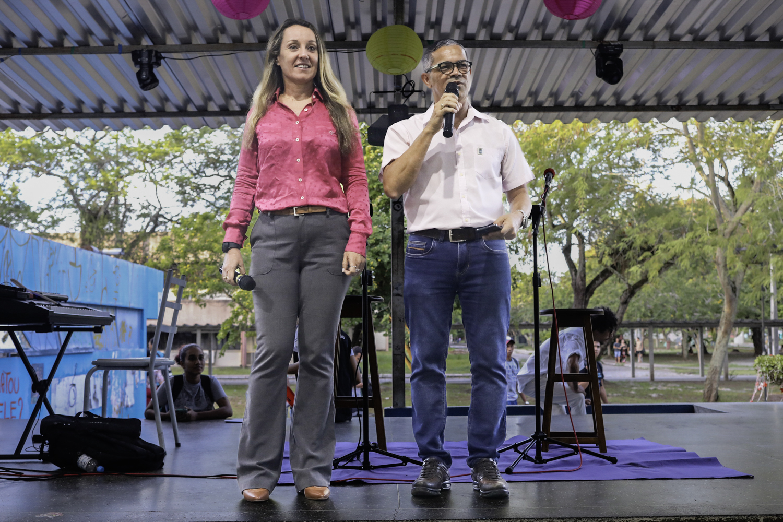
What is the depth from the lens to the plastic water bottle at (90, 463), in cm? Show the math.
Edges: (78, 457), (103, 472)
Physical size parallel to the image plane ≈ 12.5 cm
Size in the image = sqrt((103 - 78)^2 + (472 - 457)^2) = 29 px
Focal length ≈ 630 px
Depth = focal length * physical size / size in the image = 630 * 12.5 / 29 = 271.6 cm
